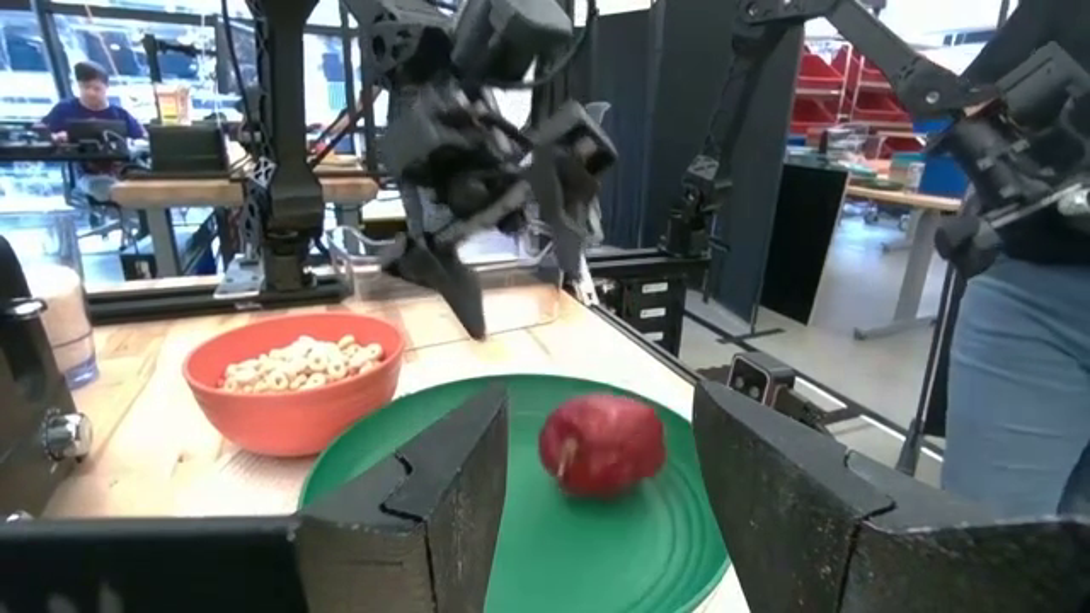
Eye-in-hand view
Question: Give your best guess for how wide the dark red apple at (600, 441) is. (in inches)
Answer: ~3.1 inches

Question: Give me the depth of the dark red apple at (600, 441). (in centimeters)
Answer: ~34.0 centimeters

